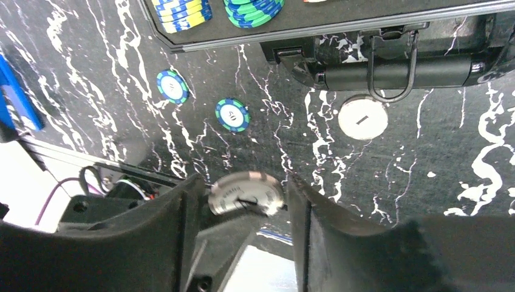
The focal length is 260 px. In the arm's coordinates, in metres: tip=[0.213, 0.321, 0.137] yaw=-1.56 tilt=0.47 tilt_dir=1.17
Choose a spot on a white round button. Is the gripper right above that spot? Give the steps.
White round button: pixel (364, 115)
Spot straight below the gripper: (244, 179)
Error right in the picture ~ 0.054 m
Error up in the picture ~ -0.010 m (as if seen from straight overhead; perspective puts the point's pixel above the landing spot)
Picture right, in the arm's axes = (cos(yaw), sin(yaw)) = (cos(-1.56), sin(-1.56)) = (0.011, -1.000)
Picture up, in the arm's axes = (-sin(yaw), cos(yaw)) = (1.000, 0.011)
Move = error right * picture right + error up * picture up = 0.054 * (0.011, -1.000) + (-0.010) * (1.000, 0.011) = (-0.009, -0.054) m
Goal = tip + move = (0.213, 0.321) + (-0.009, -0.054) = (0.204, 0.267) m
Length of the move = sqrt((-0.009)**2 + (-0.054)**2) = 0.055 m
Lined up (within 0.02 m)? 0.055 >= 0.02, so no
